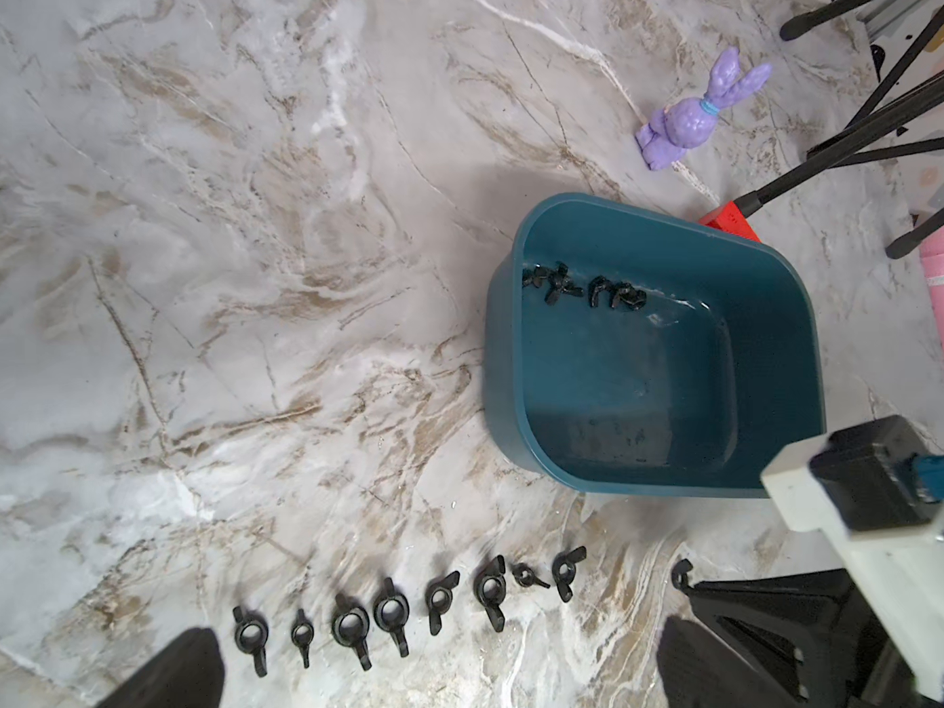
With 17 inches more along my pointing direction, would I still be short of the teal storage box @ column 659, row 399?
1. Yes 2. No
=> 2
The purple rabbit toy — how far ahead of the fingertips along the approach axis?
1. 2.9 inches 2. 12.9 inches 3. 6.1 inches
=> 2
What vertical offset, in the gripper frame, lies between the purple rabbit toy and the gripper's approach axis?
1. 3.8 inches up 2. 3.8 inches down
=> 1
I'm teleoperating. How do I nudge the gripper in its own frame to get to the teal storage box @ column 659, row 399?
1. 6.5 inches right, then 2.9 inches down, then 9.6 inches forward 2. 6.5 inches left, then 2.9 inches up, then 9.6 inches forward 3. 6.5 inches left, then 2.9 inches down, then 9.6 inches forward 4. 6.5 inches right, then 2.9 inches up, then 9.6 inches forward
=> 1
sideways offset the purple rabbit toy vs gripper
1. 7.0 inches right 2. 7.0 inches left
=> 1
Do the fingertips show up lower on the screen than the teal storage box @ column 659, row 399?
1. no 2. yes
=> 2
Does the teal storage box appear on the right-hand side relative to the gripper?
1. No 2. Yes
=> 2
